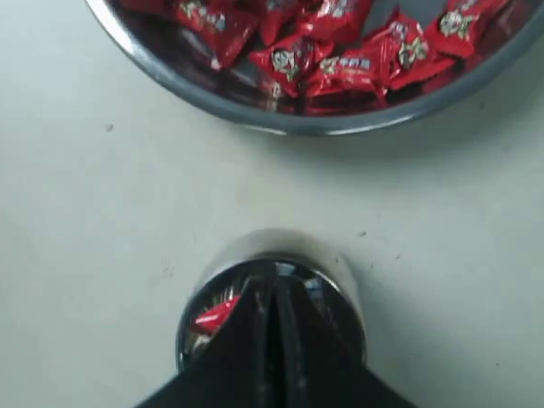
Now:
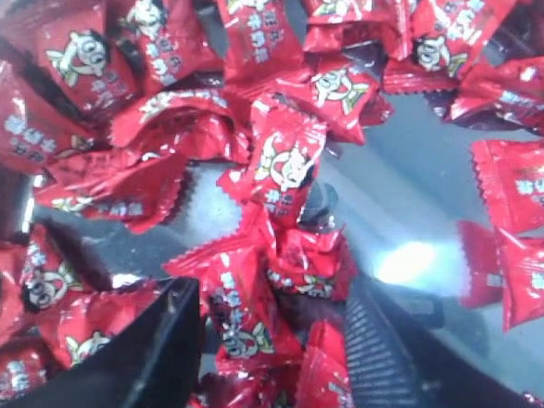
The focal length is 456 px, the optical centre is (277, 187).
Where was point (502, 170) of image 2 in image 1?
out of view
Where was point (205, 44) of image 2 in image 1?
out of view
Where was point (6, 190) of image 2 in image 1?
out of view
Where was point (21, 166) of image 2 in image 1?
out of view
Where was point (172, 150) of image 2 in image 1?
out of view
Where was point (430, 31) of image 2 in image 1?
out of view
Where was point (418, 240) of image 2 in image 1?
out of view
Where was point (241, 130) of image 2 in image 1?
out of view
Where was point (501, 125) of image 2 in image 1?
out of view
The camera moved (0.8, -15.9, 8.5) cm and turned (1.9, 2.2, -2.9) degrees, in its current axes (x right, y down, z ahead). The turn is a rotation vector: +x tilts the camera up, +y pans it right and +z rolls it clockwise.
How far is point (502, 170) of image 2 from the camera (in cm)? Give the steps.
Match in image 1: out of view, so can't triangulate
Estimated depth: about 13.9 cm
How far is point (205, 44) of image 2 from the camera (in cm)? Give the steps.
Match in image 1: out of view, so can't triangulate
Estimated depth: about 13.4 cm
